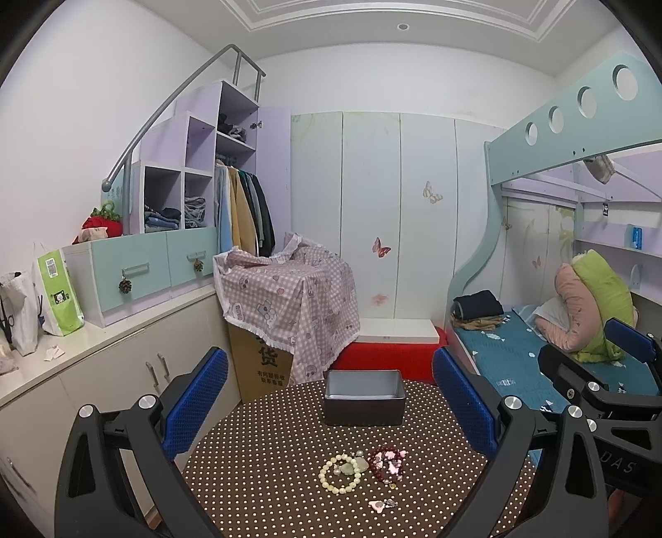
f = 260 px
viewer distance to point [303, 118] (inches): 64
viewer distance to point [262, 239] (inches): 62
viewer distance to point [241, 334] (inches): 47
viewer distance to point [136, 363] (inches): 25
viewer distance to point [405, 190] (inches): 64
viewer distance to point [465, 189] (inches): 60
